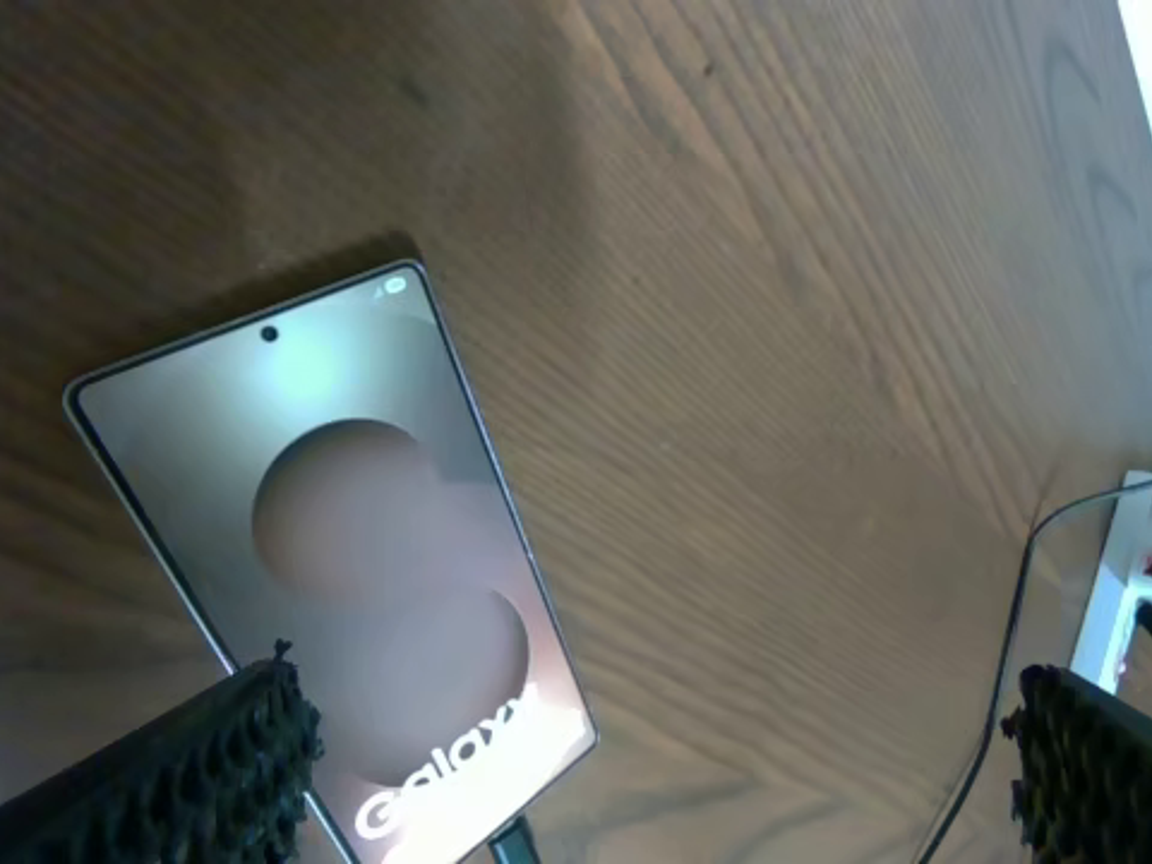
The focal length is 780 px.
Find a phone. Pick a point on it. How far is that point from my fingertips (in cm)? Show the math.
Where the fingertips would meet: at (675, 709), depth: about 9.5 cm
Phone: at (284, 433), depth: about 17.0 cm
Forward = object depth - fingertip depth = 17.0 - 9.5 = 7.5 cm
Right of the fingertips: about -8.6 cm
Down from the fingertips: about -3.4 cm
Straight-line distance = sqrt(forward^2 + right^2 + down^2) = sqrt(7.5^2 + (-8.6)^2 + (-3.4)^2) = 11.9 cm
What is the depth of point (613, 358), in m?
0.25
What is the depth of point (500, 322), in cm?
21.7
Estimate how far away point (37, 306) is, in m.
0.14
